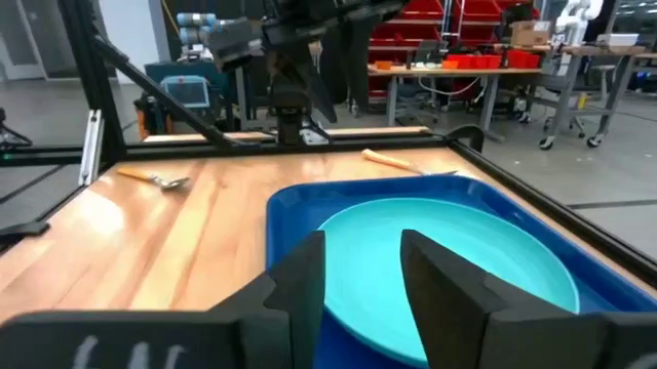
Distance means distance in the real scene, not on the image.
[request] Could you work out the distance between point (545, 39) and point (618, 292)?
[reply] 369.9 cm
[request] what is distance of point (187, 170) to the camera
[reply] 61.6 cm
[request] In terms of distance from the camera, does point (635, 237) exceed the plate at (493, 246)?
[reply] yes
